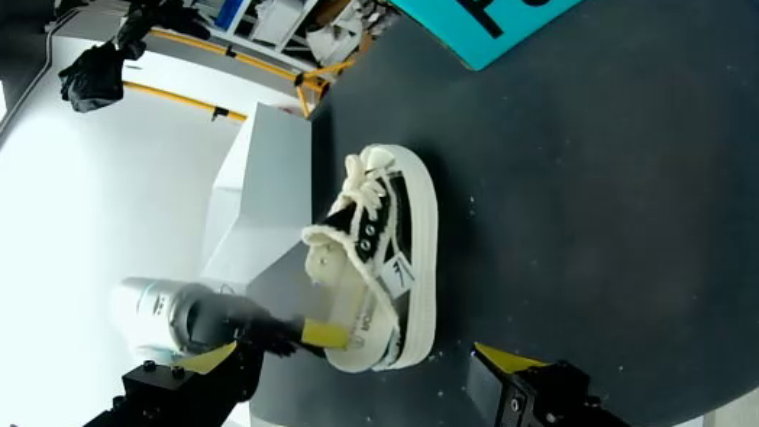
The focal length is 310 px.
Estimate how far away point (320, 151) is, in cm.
60.6
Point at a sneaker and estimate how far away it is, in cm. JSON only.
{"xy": [374, 248], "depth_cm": 28.7}
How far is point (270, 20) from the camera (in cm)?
169.7
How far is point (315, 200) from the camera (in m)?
0.58
